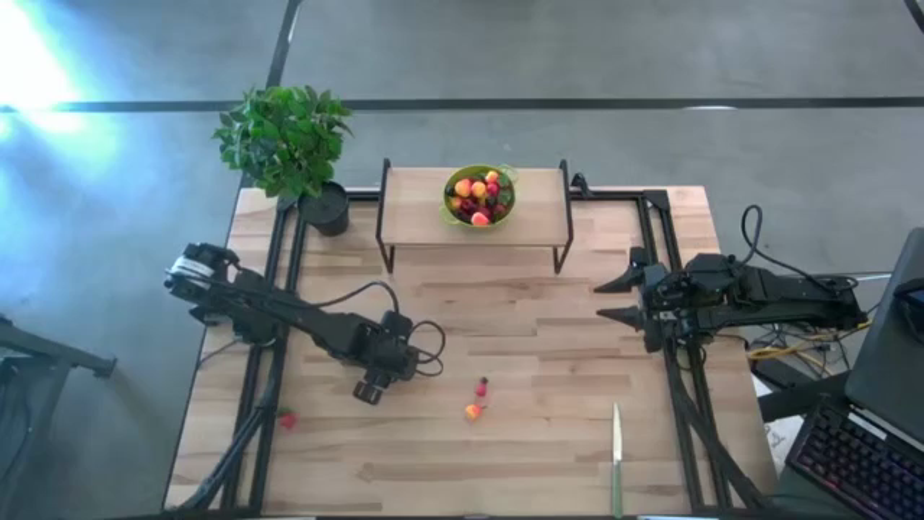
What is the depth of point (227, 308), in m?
0.778
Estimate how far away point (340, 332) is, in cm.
75.4
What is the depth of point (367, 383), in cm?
91.1
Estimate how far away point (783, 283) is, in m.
0.780
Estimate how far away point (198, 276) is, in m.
0.673
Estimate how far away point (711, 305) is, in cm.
78.7
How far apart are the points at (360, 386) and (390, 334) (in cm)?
11.7
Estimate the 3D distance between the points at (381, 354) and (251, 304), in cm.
23.0
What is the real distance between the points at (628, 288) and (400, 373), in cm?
44.4
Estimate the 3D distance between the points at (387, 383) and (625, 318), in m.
0.480
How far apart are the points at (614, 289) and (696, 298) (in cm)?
13.7
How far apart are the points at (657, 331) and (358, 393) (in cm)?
56.6
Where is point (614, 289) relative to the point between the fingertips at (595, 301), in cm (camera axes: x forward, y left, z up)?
0.8, -3.7, 2.1
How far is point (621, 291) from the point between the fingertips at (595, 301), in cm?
5.8
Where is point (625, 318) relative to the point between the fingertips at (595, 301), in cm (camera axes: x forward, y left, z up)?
-2.2, -4.8, -2.9
